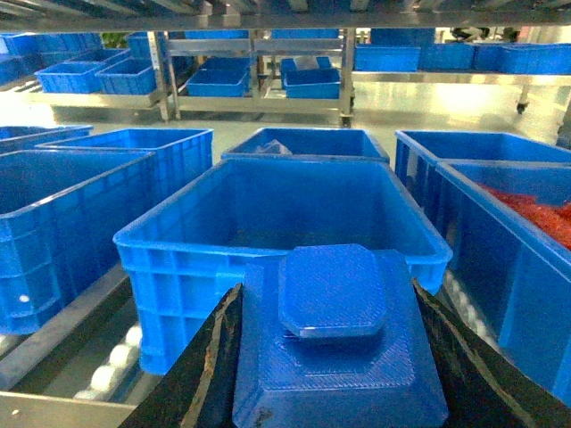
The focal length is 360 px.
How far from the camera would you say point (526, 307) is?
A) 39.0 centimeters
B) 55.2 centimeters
A) 39.0 centimeters
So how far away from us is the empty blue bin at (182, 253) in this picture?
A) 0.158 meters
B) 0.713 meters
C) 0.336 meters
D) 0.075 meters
C) 0.336 meters
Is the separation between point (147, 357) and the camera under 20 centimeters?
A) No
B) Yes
A) No
